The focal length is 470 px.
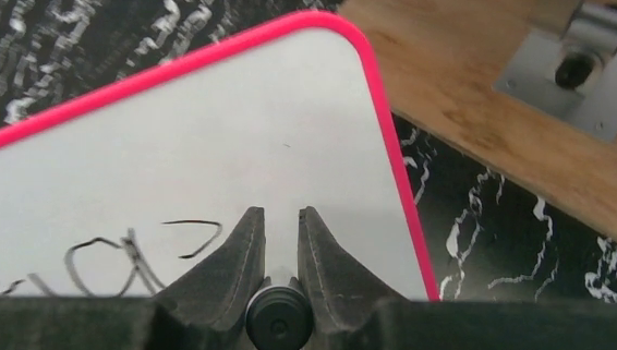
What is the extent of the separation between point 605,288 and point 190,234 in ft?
0.995

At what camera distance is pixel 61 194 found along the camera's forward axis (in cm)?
19.7

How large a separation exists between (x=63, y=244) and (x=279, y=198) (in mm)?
100

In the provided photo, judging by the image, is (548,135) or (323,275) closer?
(323,275)

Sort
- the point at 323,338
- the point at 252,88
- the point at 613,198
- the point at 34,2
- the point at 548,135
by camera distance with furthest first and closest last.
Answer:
1. the point at 34,2
2. the point at 548,135
3. the point at 613,198
4. the point at 252,88
5. the point at 323,338

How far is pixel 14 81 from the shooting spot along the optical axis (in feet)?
1.796

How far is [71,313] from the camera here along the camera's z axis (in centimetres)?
3.3

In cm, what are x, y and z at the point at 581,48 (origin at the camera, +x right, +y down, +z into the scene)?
(20.1, -9.4, 35.2)

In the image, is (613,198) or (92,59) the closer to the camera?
(613,198)

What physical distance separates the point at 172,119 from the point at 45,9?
530 mm

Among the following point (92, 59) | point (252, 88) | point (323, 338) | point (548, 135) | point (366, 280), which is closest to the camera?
point (323, 338)

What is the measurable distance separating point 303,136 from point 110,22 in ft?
1.508

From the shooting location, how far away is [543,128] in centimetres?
38.9

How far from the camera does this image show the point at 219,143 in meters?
0.195

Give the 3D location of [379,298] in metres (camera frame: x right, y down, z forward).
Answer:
(0.012, 0.021, 0.081)

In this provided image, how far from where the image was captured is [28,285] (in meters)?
0.218

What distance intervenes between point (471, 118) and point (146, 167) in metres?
0.297

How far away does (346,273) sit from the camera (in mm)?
94

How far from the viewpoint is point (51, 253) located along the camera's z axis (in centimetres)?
21.1

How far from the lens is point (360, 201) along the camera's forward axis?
0.217m

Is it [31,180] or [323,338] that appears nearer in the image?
[323,338]

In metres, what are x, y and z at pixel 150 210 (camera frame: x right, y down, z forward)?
(-0.070, 0.016, 0.208)

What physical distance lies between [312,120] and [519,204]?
25.4cm
